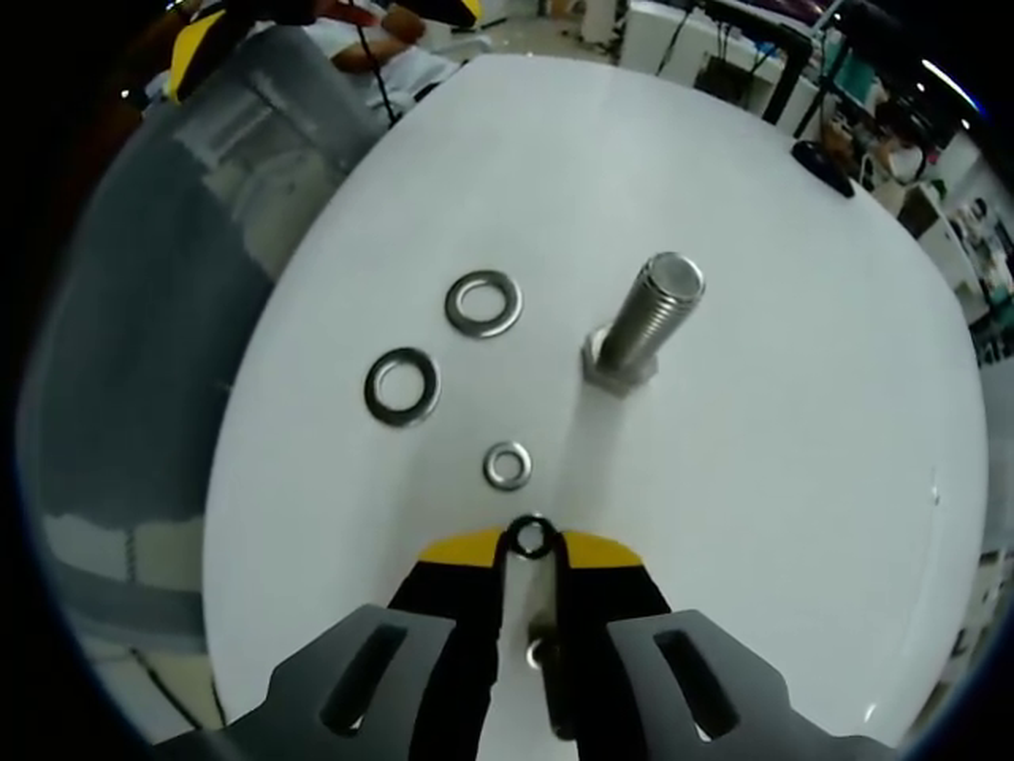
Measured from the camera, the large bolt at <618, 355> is 11.8 centimeters away.
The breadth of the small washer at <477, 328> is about 3.5 centimeters.
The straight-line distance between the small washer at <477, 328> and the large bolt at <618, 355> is 6.2 centimeters.
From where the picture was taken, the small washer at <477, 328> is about 14.5 centimeters away.
